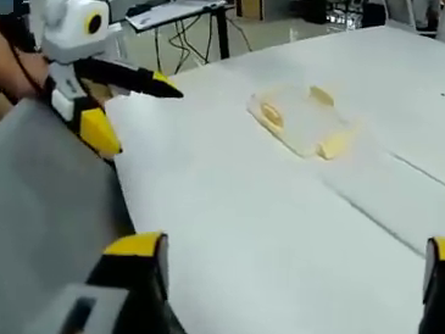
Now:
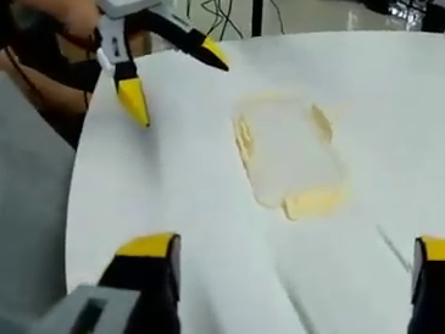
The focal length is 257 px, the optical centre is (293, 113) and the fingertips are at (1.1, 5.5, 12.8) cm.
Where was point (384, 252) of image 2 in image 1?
[402, 166]
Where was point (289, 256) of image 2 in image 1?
[336, 181]
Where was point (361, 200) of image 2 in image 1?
[371, 139]
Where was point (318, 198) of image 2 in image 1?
[341, 142]
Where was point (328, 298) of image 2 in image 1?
[379, 199]
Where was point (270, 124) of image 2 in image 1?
[287, 104]
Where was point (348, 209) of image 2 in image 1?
[365, 145]
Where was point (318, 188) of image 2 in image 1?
[338, 137]
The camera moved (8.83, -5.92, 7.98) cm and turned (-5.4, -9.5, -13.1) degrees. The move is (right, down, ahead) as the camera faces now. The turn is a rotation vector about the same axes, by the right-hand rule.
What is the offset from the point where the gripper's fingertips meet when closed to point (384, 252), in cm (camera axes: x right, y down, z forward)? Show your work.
Same point in image 1: (402, 166)
Lens distortion: too large to triangulate
Estimated depth ≈ 21.0 cm
Right of the camera ≈ 8.8 cm
Down from the camera ≈ 13.4 cm
From the fingertips = (right, down, depth) - fingertips = (8.8, 13.4, 21.0) - (1.1, 5.5, 12.8) = (7.7, 7.9, 8.2) cm
Is that point where the fingertips would close? no
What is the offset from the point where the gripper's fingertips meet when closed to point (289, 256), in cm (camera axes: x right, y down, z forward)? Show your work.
Same point in image 1: (336, 181)
Lens distortion: too large to triangulate
Estimated depth ≈ 20.3 cm
Right of the camera ≈ -0.3 cm
Down from the camera ≈ 12.7 cm
From the fingertips = (right, down, depth) - fingertips = (-0.3, 12.7, 20.3) - (1.1, 5.5, 12.8) = (-1.4, 7.2, 7.5) cm
Is that point where the fingertips would close? no
